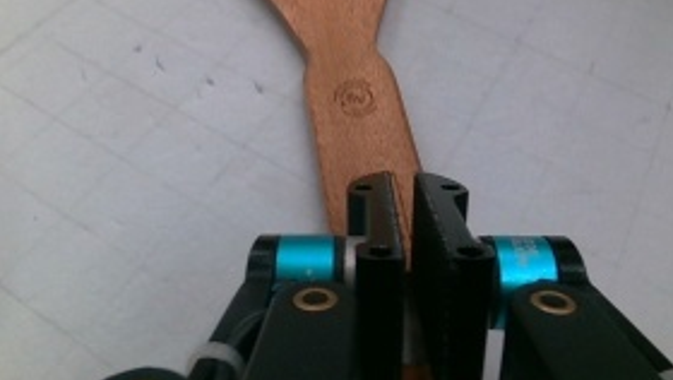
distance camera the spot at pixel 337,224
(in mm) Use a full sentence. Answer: The spot at pixel 337,224 has a depth from the camera of 111 millimeters.
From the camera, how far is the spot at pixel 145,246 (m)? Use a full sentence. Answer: Along the camera's viewing axis, the spot at pixel 145,246 is 0.122 meters out.
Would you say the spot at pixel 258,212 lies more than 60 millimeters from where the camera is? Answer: yes
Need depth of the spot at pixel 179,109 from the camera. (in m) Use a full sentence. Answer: The spot at pixel 179,109 appears at a camera distance of 0.143 meters.
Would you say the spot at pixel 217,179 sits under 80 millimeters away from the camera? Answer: no
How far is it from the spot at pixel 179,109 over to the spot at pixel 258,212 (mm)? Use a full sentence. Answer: In the real scene, the spot at pixel 179,109 and the spot at pixel 258,212 are separated by 39 millimeters, point to point.
